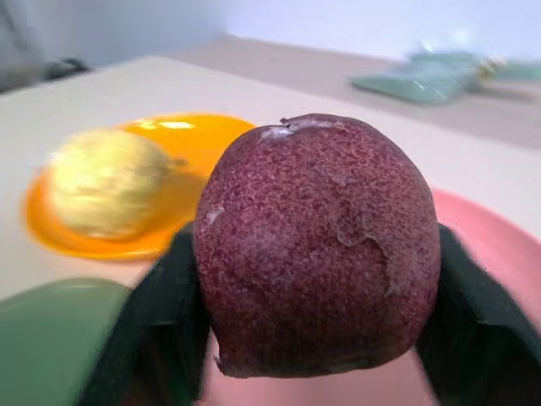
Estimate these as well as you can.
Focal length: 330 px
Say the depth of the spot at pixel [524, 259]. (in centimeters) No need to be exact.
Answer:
16 cm
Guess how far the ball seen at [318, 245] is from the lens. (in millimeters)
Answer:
58 mm
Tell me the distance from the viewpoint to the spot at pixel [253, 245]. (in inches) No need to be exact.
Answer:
2 in
